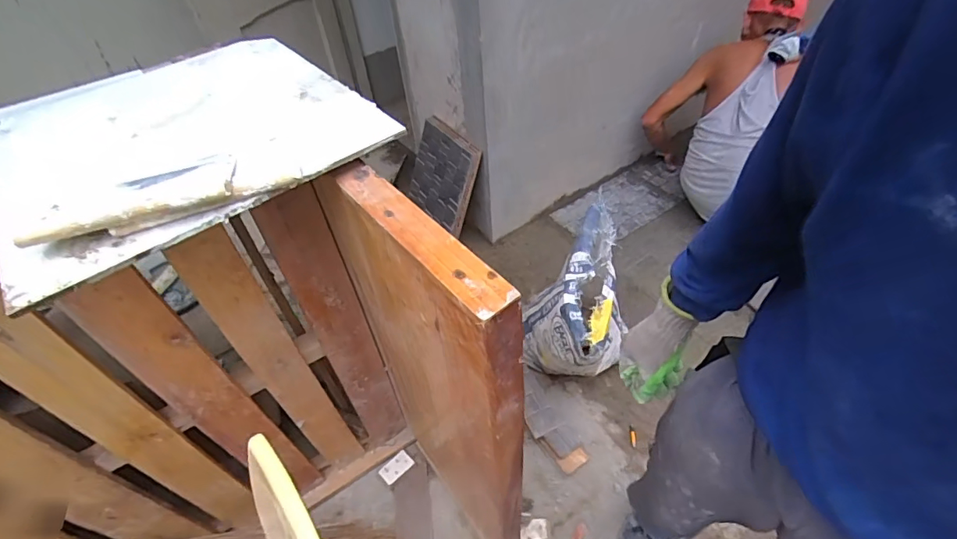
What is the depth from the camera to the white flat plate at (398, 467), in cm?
128.5
